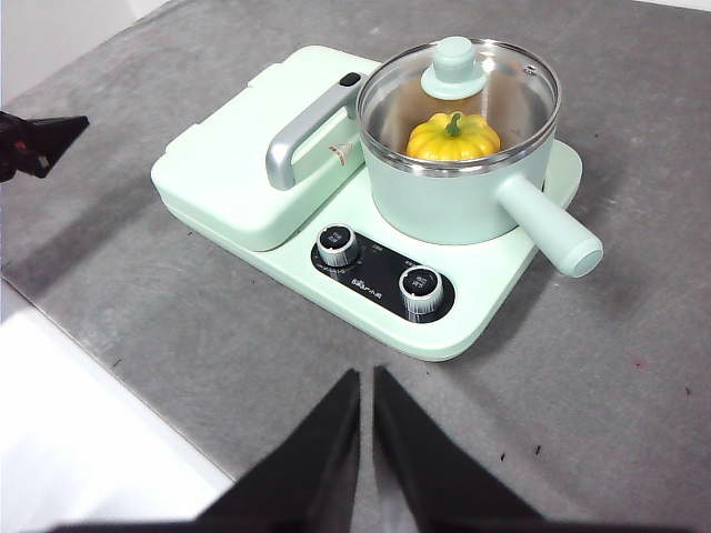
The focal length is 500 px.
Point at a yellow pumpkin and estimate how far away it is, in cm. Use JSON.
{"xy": [456, 136], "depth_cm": 42.2}
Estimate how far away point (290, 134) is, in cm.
42.5
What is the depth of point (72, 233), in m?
0.573
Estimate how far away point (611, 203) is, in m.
0.490
